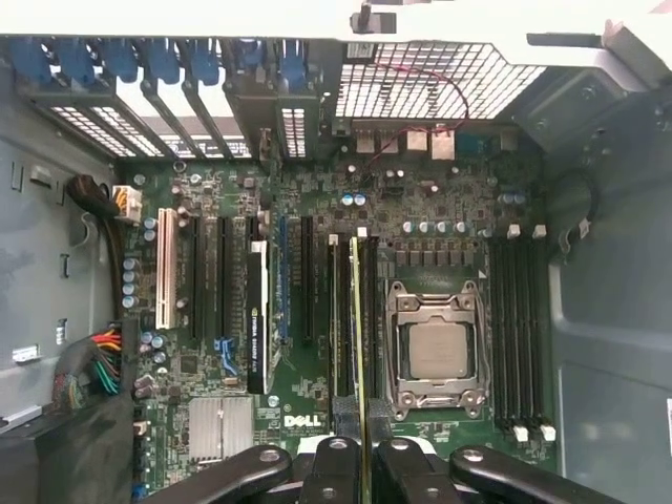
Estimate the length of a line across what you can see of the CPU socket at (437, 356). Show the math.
True size ~ 8.2 cm
Edges: (437, 295), (437, 406)
Apparent size = 406 - 295 = 111 px
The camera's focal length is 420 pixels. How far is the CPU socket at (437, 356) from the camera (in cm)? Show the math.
Distance from the camera = focal length * true size / apparent size = 420 * 8.2 / 111 = 31.0 cm
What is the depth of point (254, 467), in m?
0.096
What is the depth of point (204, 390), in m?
0.302
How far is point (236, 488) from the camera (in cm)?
9.0
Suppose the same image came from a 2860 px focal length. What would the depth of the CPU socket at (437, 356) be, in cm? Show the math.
Distance from the camera = focal length * true size / apparent size = 2860 * 8.2 / 111 = 211.3 cm
